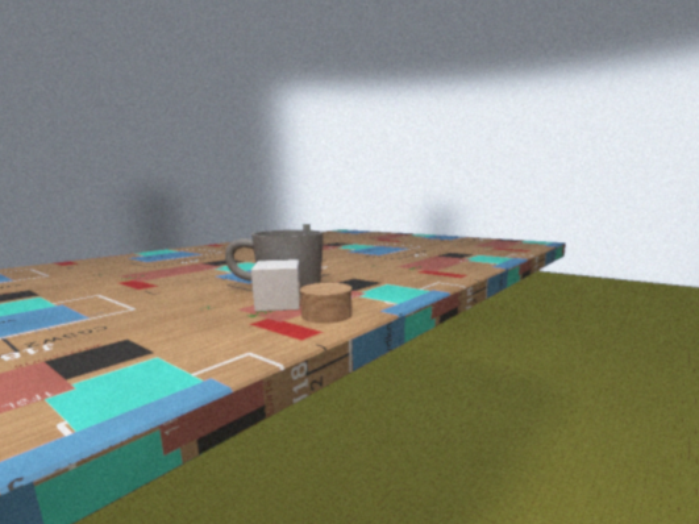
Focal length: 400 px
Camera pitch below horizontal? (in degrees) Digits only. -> 10
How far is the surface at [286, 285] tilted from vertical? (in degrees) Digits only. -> 0
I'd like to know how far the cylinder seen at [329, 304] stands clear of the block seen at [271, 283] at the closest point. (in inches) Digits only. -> 0.4
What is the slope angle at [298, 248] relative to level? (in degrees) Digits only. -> 87
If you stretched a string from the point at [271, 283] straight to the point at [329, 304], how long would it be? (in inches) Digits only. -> 2.6
